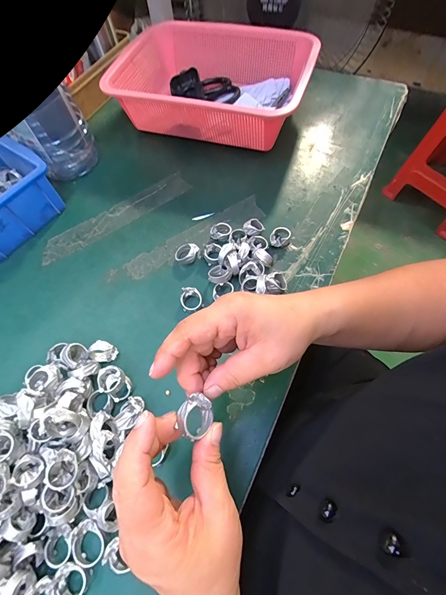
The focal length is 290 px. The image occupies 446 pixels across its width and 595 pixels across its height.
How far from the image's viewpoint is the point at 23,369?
0.33m

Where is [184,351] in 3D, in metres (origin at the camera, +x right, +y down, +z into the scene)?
(-0.027, 0.037, 0.200)

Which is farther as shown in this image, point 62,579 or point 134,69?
point 134,69

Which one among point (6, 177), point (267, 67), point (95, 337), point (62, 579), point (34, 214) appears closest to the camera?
point (62, 579)

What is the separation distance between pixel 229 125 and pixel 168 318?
296mm

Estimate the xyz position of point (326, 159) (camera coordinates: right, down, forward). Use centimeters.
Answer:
(15.8, -21.0, 44.2)

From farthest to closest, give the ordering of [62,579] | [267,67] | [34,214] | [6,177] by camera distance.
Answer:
[267,67] → [6,177] → [34,214] → [62,579]

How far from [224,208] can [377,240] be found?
1030 millimetres

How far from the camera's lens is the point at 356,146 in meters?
0.45

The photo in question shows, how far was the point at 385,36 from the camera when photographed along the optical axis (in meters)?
1.41

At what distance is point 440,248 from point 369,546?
55.14 inches

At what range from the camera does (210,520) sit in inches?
6.87

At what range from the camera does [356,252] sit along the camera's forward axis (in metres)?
1.20

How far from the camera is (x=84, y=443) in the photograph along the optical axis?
26.3cm

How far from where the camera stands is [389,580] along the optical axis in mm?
132

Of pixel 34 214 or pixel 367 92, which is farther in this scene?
pixel 367 92

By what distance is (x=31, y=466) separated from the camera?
25.7cm

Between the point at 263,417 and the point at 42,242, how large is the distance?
0.37 m

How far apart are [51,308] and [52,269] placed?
0.06 m

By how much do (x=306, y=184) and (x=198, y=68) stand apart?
329mm

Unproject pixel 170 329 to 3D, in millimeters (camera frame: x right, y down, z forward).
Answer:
(-61, 37, 336)

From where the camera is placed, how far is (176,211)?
41.7 centimetres
